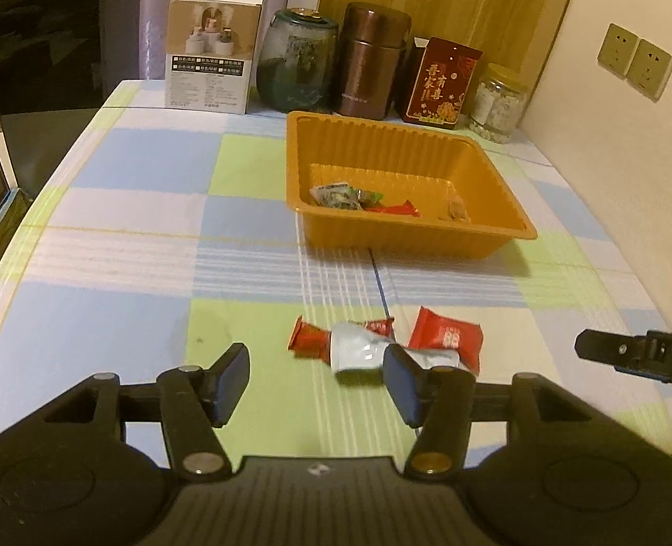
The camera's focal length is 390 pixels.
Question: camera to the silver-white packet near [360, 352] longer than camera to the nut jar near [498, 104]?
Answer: no

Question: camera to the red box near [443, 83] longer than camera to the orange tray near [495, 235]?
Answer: yes

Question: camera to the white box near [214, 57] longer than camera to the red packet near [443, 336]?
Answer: yes

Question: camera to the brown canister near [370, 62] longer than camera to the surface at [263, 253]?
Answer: yes

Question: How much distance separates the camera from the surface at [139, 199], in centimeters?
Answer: approximately 38.6 centimeters

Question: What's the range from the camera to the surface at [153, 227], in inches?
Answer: approximately 14.4 inches

